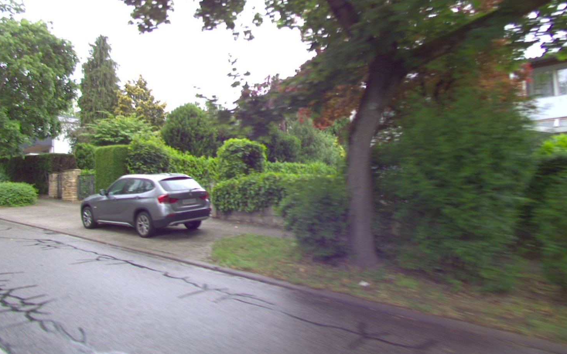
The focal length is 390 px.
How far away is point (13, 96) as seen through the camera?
22842 millimetres

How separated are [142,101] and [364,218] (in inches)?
1636

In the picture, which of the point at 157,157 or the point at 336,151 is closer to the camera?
the point at 157,157

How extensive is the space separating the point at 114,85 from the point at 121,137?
2457 cm

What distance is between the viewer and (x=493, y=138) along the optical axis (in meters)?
4.75

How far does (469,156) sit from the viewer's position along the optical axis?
4890 millimetres

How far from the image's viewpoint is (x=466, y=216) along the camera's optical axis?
5007 millimetres

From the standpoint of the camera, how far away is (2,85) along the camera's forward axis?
69.9ft

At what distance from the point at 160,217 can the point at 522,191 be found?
7166mm

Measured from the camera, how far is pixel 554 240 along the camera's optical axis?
481cm

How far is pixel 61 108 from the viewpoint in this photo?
22.3 m

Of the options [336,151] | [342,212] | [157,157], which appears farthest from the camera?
[336,151]

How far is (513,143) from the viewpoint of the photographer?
4.88 m

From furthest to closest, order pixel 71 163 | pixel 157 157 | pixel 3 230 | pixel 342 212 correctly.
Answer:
pixel 71 163
pixel 157 157
pixel 3 230
pixel 342 212

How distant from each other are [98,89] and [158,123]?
767 centimetres

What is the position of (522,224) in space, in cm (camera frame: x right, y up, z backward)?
(292, -56, -502)

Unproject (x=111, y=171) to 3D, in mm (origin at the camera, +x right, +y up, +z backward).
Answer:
(-7248, 213, -15720)

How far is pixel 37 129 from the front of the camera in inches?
829

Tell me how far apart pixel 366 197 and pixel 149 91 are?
40.1 m

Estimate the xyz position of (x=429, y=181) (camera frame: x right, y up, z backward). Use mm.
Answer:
(1849, -55, -5111)

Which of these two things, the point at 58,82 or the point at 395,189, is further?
the point at 58,82

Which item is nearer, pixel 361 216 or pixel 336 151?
pixel 361 216

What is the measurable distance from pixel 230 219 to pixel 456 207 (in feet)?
27.3
